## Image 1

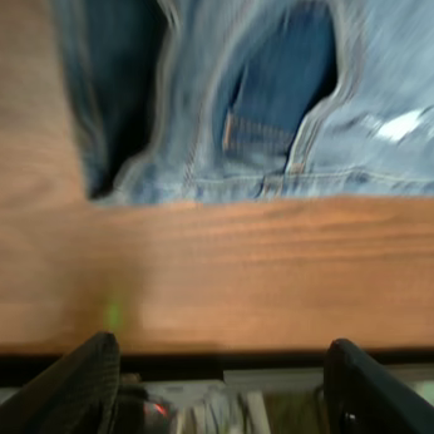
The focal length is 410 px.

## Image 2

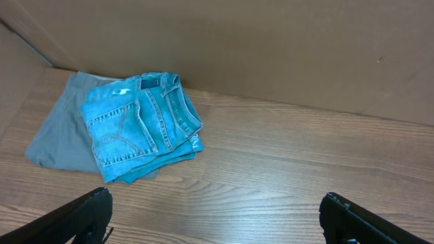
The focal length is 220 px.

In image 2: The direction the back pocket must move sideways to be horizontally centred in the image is right.
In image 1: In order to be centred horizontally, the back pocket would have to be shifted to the left.
